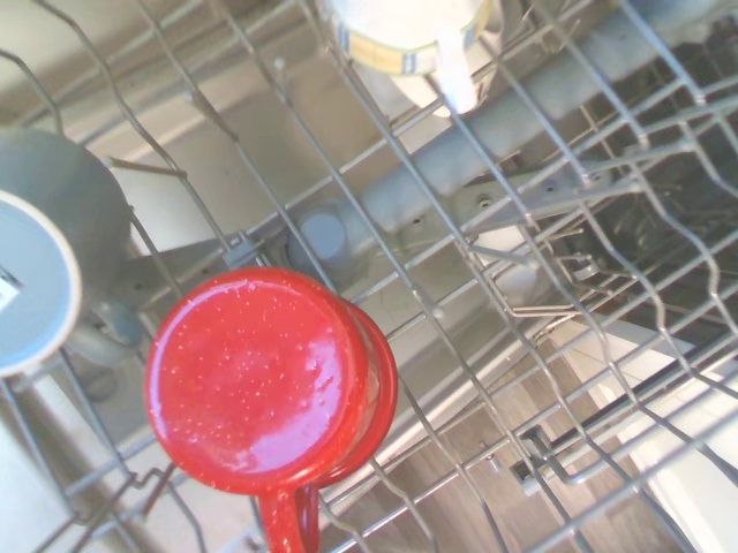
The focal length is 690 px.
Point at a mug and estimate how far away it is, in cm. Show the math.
Pixel: (271, 381)
Edges: (210, 486), (328, 289)
Apparent span = sqrt((328 - 210)^2 + (486 - 289)^2) = 230 px
True span ≈ 7.8 cm
Distance from the camera = focal length * true span / apparent span = 690 * 7.8 / 230 = 23.4 cm
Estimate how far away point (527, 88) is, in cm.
34.7
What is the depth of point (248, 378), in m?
0.24
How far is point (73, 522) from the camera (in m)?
0.33
